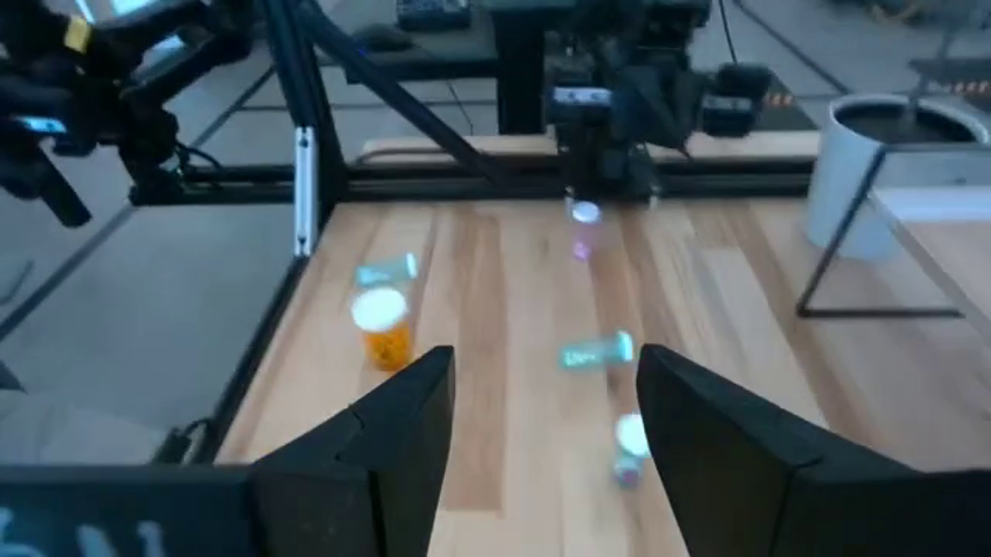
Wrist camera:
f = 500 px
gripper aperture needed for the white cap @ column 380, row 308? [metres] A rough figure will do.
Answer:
0.05 m
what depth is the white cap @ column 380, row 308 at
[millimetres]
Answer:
429 mm
